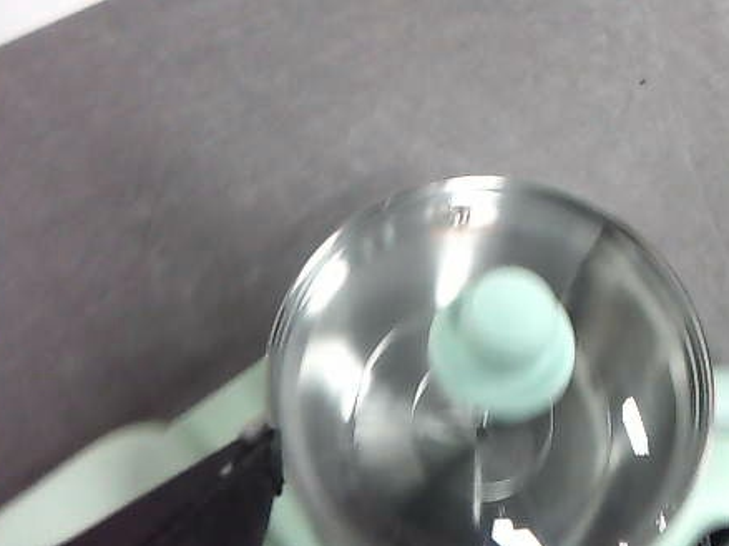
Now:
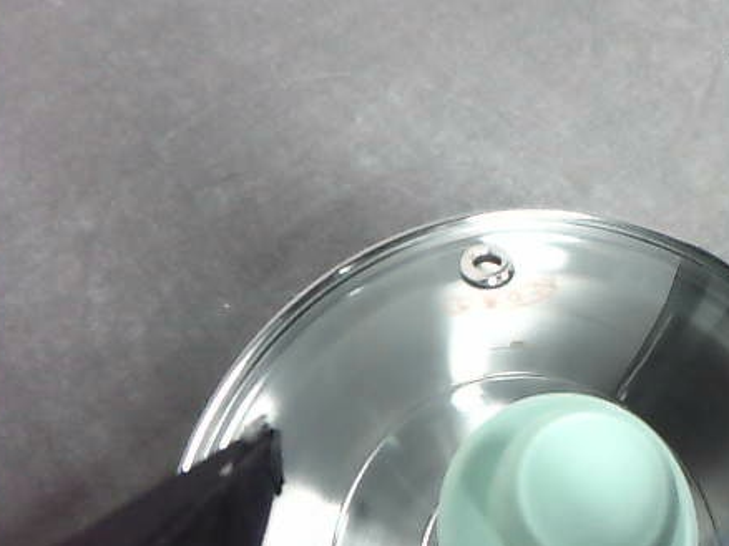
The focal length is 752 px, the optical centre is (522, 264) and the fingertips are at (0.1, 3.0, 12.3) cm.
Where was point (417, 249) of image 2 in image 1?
[410, 201]
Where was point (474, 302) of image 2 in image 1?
[447, 239]
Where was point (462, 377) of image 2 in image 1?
[443, 296]
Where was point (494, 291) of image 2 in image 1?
[459, 229]
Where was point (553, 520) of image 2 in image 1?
[493, 325]
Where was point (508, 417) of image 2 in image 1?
[471, 285]
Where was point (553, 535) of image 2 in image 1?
[493, 334]
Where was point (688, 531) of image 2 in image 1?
[567, 339]
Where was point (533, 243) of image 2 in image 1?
[485, 198]
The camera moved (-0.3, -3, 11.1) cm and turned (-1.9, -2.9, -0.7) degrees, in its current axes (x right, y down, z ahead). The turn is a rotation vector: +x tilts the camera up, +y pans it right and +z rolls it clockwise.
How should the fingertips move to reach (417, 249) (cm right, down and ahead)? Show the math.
Match in image 1: (410, 201)
Lens distortion: small
Without the rotation = (410, 201) rotated by (1.9, 2.9, 0.7) degrees = (449, 175)
Shift in y = 175 - 249 = -74 px
Pixels from centre = 175 - 264 = -89 px
Depth = (focal length * move down - pixels from centre * move ahead) / shift = (752 * (-3) - (-89) * 11.1) / (-74) = (-2256 - (-987.9)) / (-74) = -1268.1 / (-74) = 17.1 cm
Right of the camera = (x - centre x) * depth / focal length = (417 - 522) * 17.1 / 752 = -2.4 cm
Down from the camera = (y - centre y) * depth / focal length = (249 - 264) * 17.1 / 752 = -0.3 cm
From the fingertips = (right, down, depth) - fingertips = (-2.4, -0.3, 17.1) - (0.1, 3.0, 12.3) = (-2.5, -3.3, 4.8) cm
Between the fingers? no
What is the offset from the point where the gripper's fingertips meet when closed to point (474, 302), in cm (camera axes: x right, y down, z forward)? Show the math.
Match in image 1: (447, 239)
Lens distortion: small
Without the rotation = (447, 239) rotated by (1.9, 2.9, 0.7) degrees = (486, 213)
Shift in y = 213 - 302 = -89 px
Pixels from centre = 213 - 264 = -51 px
Depth = (focal length * move down - pixels from centre * move ahead) / shift = (752 * (-3) - (-51) * 11.1) / (-89) = (-2256 - (-566.1)) / (-89) = -1689.9 / (-89) = 19.0 cm
Right of the camera = (x - centre x) * depth / focal length = (474 - 522) * 19.0 / 752 = -1.2 cm
Down from the camera = (y - centre y) * depth / focal length = (302 - 264) * 19.0 / 752 = 1.0 cm
From the fingertips = (right, down, depth) - fingertips = (-1.2, 1.0, 19.0) - (0.1, 3.0, 12.3) = (-1.3, -2.0, 6.7) cm
Between the fingers? no
